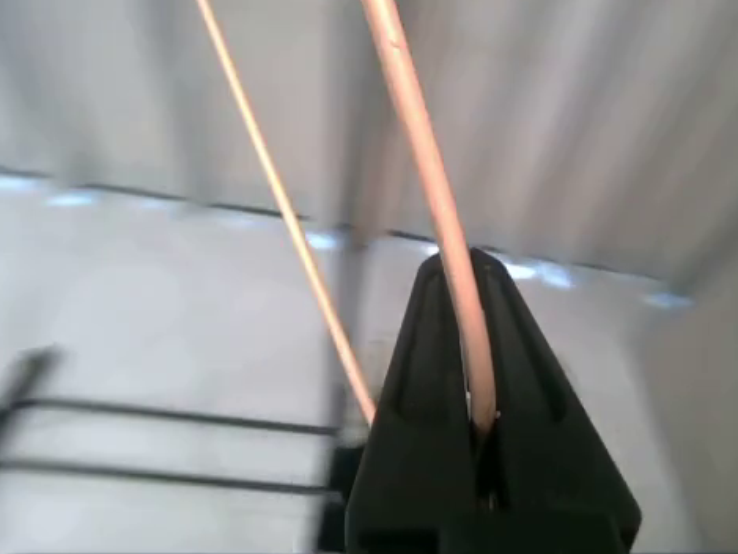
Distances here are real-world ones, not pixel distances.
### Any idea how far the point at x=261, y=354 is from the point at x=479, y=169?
82 centimetres.

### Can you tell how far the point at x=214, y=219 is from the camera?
169 centimetres.

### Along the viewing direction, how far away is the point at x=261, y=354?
139 centimetres.

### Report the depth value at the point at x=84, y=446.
118 centimetres.

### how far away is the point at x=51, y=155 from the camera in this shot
164 centimetres.

